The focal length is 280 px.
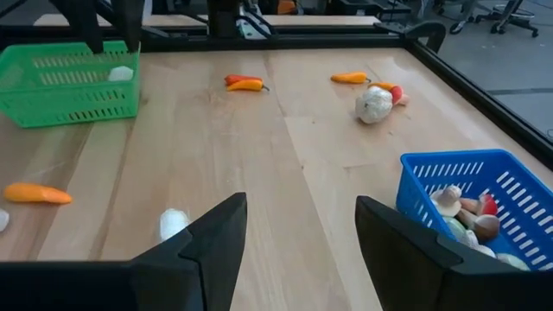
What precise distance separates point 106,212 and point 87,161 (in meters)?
0.078

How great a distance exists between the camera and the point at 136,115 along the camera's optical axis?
355 millimetres

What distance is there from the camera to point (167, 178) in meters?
0.286

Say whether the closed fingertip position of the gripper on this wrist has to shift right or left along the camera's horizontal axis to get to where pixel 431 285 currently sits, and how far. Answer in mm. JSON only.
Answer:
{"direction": "right", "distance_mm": 24}

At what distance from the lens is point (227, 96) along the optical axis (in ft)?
1.321

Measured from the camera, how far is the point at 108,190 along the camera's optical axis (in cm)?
27.1

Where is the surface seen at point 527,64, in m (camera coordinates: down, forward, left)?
(-0.878, 2.639, -2.369)

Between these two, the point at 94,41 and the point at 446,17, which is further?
the point at 446,17

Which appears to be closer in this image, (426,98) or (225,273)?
(225,273)

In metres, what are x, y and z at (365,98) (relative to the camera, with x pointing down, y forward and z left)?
(-0.074, 0.358, -0.112)

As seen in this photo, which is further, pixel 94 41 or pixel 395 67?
pixel 395 67

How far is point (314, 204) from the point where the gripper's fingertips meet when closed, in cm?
17.0

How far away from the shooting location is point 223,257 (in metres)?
0.073

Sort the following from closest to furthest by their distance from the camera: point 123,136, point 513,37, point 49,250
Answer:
point 49,250 < point 123,136 < point 513,37

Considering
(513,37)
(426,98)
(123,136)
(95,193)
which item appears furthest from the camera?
(513,37)

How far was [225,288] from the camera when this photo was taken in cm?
7.7

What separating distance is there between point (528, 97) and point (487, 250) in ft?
8.929

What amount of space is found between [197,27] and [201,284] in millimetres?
558

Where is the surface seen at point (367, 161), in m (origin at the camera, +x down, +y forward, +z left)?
(0.006, 0.324, -0.103)

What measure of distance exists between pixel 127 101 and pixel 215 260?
336mm

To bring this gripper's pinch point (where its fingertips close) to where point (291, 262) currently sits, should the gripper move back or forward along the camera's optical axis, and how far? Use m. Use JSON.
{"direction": "forward", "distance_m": 0.123}

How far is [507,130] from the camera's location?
38.0cm

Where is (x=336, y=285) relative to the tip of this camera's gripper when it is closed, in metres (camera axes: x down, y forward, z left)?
(0.084, 0.111, -0.035)

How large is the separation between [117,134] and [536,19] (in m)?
4.875

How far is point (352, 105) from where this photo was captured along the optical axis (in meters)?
0.407

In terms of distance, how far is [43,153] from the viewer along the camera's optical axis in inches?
11.80

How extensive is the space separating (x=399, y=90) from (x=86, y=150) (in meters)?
0.405
